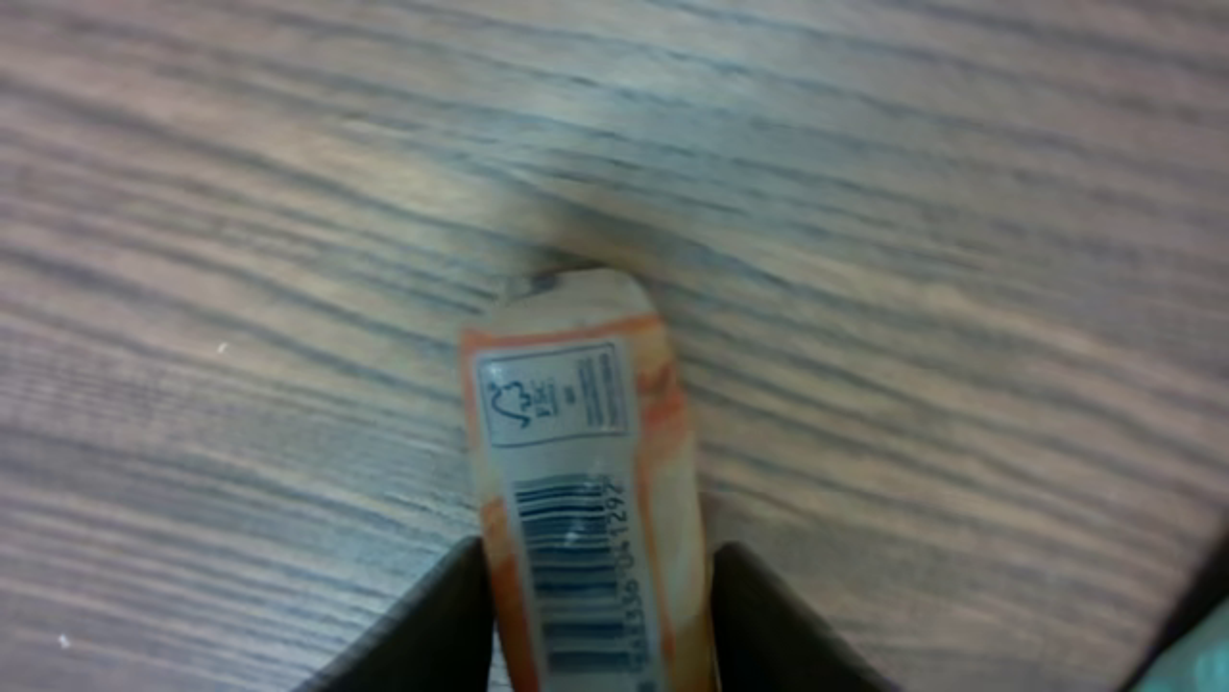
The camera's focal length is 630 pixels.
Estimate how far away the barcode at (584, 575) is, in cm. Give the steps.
Real span ≈ 1.2 cm
Edges: (532, 584), (631, 568)
Span in pixels = √((631 - 532)² + (584 - 568)²) = 100 px
Distance from the camera = focal length · real span / span in pixels = 630 · 1.2 / 100 = 7.6 cm
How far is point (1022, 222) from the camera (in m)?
0.12
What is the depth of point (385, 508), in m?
0.13
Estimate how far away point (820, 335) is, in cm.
12.4
